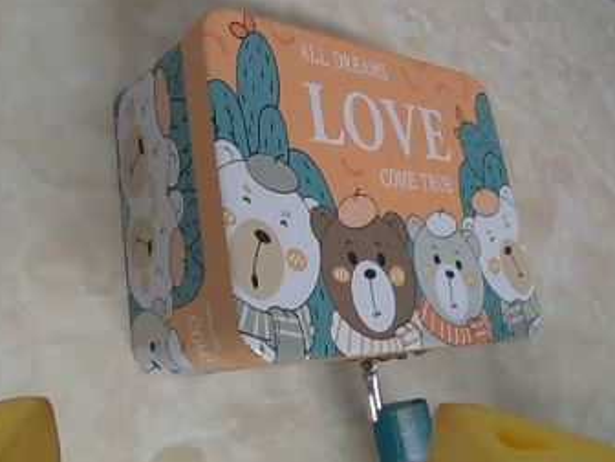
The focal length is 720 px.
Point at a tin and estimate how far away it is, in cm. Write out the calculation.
Location: (324, 187)
Opposite edges: (311, 32), (337, 357)
Span in pixels = √((337 − 311)² + (357 − 32)²) = 326 px
Physical span ≈ 12.7 cm
Distance from the camera = focal length × physical span ÷ span in pixels = 720 × 12.7 ÷ 326 = 28.0 cm
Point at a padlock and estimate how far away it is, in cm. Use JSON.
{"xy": [403, 431], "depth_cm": 30.5}
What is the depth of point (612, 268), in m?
0.53
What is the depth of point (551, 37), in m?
0.59
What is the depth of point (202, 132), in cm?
25.1
